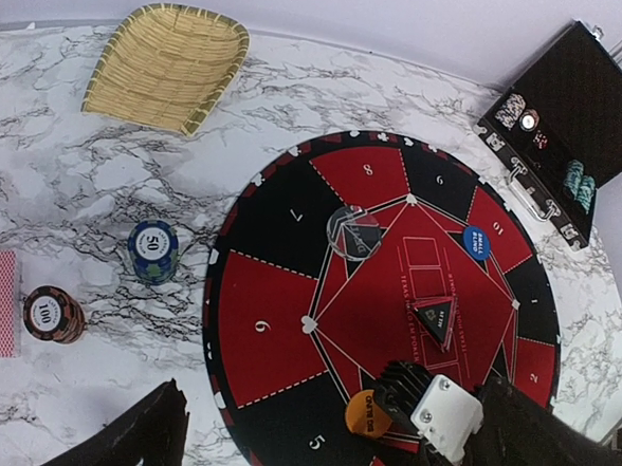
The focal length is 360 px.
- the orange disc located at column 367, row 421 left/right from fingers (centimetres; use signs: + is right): 3.3
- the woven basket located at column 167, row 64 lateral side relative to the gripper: left
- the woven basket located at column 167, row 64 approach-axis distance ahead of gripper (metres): 0.359
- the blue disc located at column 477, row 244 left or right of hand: right
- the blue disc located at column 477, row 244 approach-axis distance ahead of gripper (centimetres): 32.5
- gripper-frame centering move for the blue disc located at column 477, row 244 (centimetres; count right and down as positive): 19.0, 12.6
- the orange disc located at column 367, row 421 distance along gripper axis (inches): 5.0
